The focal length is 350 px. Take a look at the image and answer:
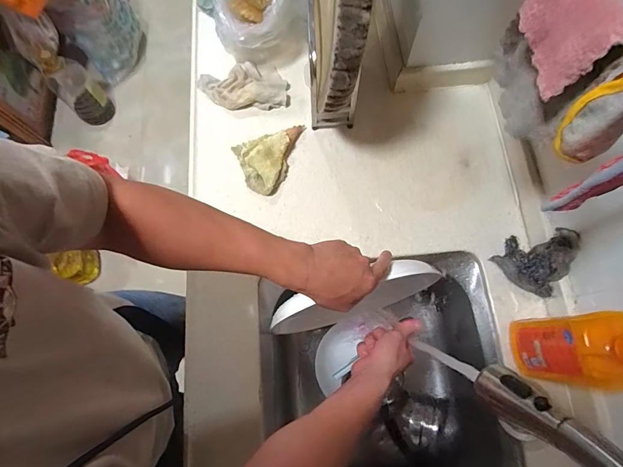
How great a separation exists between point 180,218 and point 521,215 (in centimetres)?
58.3

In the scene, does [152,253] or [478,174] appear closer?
[152,253]

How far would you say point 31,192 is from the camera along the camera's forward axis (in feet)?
0.847

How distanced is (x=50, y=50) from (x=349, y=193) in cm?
160.2

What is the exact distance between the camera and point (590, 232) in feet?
1.636

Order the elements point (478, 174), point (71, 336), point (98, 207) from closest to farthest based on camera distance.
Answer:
point (71, 336) → point (98, 207) → point (478, 174)

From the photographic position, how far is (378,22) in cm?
74.4

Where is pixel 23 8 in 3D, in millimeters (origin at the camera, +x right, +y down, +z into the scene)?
(-1088, -851, 1340)

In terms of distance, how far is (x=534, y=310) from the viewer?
603 mm

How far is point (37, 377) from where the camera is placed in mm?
231

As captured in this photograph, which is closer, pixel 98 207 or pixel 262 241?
pixel 98 207

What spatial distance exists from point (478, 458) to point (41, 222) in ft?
2.561

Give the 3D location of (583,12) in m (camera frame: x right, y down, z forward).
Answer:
(0.221, -0.179, 0.288)

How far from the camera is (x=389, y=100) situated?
72.9 centimetres

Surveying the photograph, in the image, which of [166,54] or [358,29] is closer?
[358,29]

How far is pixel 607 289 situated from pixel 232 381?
0.564m

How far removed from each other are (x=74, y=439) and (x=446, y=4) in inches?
27.59

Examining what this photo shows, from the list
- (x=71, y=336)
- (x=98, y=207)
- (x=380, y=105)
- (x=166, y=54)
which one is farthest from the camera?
(x=166, y=54)

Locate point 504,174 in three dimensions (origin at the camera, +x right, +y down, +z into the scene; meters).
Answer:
(0.361, -0.111, 0.663)

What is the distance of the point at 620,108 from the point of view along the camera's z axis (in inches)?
11.27

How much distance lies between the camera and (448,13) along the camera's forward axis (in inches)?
22.49

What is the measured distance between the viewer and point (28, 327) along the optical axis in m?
0.233

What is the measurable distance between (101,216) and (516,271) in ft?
1.983
